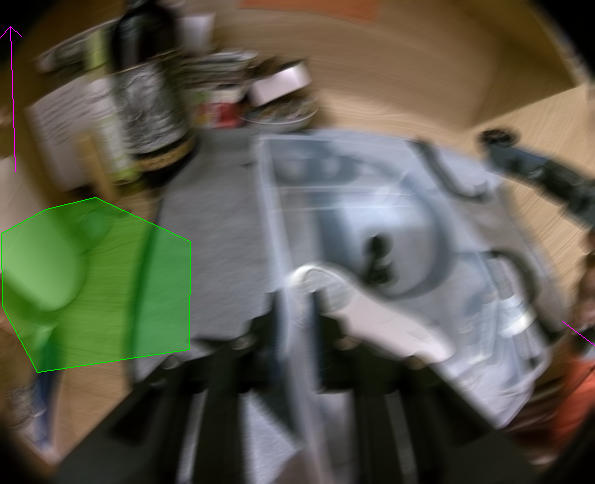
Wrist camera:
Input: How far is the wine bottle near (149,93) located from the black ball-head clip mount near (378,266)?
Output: approx. 9.6 inches
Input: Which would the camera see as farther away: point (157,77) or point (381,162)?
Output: point (381,162)
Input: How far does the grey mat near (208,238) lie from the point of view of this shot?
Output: approx. 7.8 inches
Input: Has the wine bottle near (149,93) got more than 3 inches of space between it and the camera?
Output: yes
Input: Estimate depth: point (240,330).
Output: approx. 6.2 inches
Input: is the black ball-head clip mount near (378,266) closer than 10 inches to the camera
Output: yes
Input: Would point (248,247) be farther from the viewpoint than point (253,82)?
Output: no
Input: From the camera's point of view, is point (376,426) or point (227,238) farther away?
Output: point (227,238)
